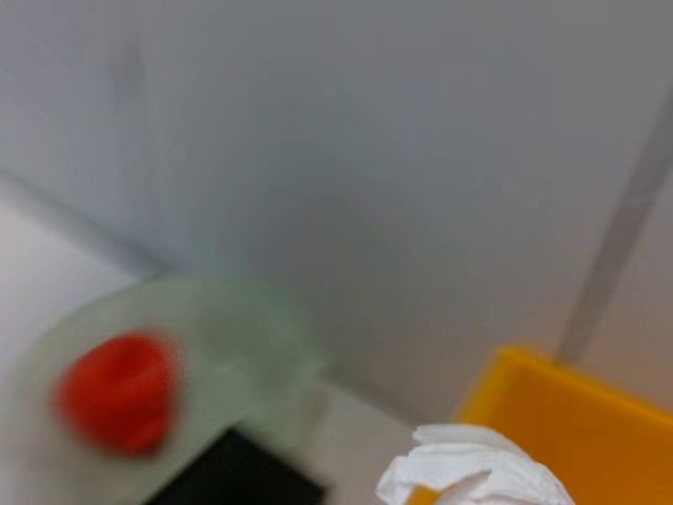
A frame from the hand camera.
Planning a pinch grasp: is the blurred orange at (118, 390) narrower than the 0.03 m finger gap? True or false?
False

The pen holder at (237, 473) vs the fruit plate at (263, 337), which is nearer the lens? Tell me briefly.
Should be the pen holder.

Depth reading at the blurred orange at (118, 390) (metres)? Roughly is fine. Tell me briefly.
0.44 m, roughly.

